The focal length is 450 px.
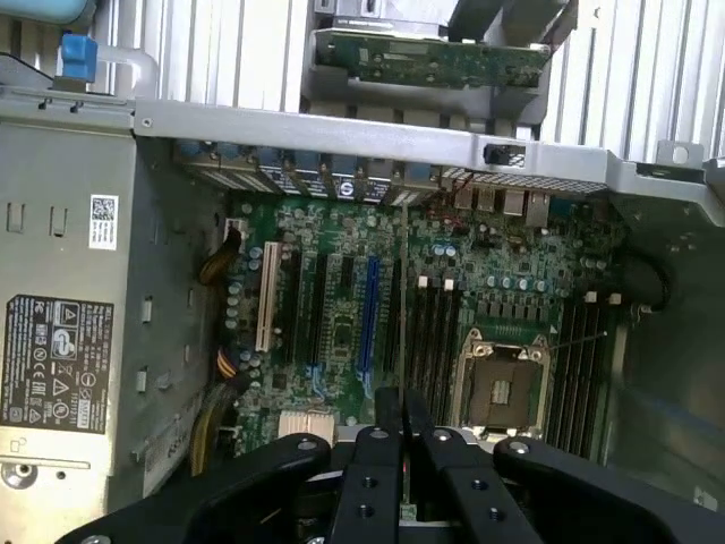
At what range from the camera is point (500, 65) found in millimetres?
314

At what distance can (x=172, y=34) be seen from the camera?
365 millimetres

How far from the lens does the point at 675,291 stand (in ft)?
1.026

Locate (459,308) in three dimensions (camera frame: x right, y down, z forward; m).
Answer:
(0.079, 0.026, 0.362)

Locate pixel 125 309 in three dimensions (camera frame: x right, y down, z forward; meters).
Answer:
(-0.115, 0.016, 0.215)

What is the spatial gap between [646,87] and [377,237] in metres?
0.269

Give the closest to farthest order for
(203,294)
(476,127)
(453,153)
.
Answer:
1. (453,153)
2. (203,294)
3. (476,127)

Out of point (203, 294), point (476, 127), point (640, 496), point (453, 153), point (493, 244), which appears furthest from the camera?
point (476, 127)

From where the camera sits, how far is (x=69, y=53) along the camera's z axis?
20.9 centimetres

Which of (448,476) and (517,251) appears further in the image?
(517,251)

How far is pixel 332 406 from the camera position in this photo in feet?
1.204

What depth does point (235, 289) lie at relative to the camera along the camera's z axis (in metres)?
0.356

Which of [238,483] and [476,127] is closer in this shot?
[238,483]

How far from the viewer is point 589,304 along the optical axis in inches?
14.38

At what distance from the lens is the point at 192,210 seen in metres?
0.291

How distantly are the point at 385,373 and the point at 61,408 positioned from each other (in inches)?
8.86

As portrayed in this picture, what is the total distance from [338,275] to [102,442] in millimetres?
199

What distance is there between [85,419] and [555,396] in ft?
1.115

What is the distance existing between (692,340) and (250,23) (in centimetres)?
41.0

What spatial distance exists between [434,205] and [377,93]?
103 mm

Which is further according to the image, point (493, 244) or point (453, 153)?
point (493, 244)

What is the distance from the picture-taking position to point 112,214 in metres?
0.211

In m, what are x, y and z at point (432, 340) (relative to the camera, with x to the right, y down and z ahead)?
(0.058, 0.052, 0.366)
